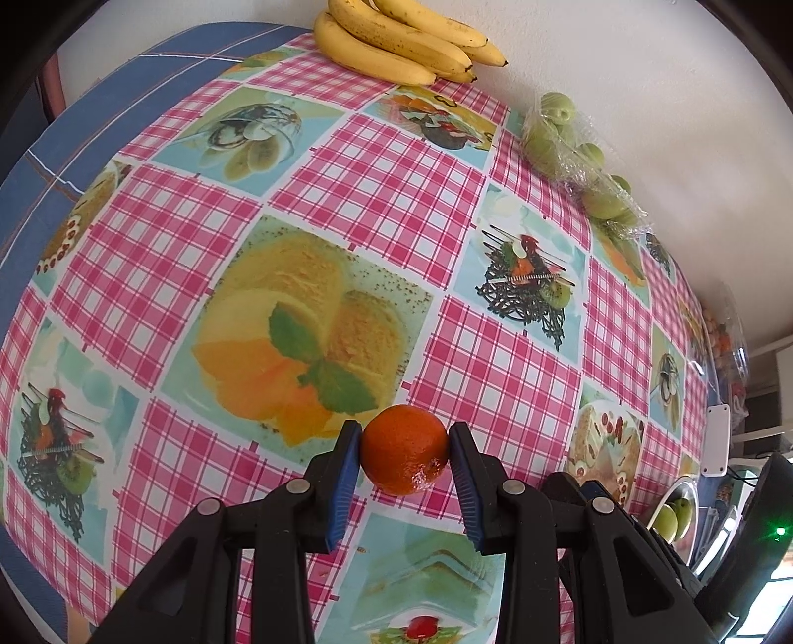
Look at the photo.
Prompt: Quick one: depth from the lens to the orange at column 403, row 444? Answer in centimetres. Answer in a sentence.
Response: The distance from the camera to the orange at column 403, row 444 is 10.2 cm.

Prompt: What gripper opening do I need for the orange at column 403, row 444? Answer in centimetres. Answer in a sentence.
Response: The breadth of the orange at column 403, row 444 is about 3.2 cm.

